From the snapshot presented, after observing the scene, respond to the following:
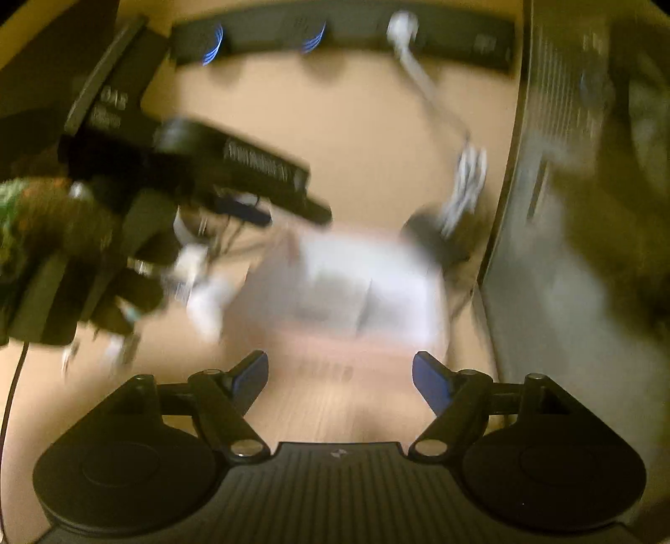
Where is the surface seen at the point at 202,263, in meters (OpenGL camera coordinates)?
(-0.204, 0.030, -0.430)

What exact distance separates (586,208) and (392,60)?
0.29 meters

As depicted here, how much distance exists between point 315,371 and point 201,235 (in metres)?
0.32

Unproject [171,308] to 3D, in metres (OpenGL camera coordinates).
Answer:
(-0.217, -0.032, -0.361)

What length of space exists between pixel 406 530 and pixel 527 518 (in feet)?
0.07

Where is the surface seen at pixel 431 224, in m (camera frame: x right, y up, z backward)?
(0.122, 0.080, -0.404)

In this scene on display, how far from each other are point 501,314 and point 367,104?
1.007ft

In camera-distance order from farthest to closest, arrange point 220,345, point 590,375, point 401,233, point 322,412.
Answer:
point 401,233
point 220,345
point 322,412
point 590,375

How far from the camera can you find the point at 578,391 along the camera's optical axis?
13.8cm

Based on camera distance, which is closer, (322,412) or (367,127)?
(322,412)

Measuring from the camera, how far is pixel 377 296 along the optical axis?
15.94 inches

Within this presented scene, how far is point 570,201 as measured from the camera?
24.0 centimetres

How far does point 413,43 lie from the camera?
0.958ft

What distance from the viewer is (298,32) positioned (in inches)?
12.05

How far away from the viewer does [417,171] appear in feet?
1.31

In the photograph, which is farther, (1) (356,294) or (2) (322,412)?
(1) (356,294)

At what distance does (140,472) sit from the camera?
41 millimetres

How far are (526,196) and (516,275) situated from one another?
106 millimetres

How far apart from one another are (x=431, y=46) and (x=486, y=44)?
0.233 feet

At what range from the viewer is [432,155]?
38.3cm

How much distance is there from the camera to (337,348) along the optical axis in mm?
266

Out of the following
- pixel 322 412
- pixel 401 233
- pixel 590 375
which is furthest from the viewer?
pixel 401 233

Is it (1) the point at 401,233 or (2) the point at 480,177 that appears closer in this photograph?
(2) the point at 480,177
